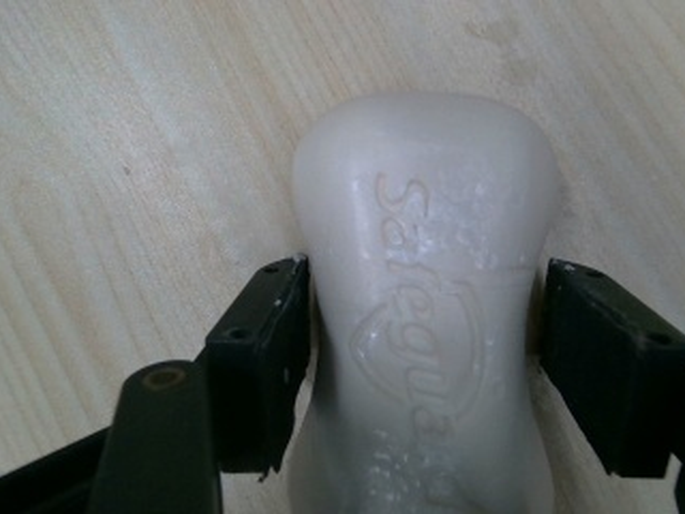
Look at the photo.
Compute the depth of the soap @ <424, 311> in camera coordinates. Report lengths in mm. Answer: 69 mm
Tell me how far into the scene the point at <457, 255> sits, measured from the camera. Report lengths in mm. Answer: 70 mm
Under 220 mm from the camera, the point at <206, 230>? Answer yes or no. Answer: yes
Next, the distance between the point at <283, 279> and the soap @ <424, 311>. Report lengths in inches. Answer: 1.0 in
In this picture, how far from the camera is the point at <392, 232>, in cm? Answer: 7.1 cm
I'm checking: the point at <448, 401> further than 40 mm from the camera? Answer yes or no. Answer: yes
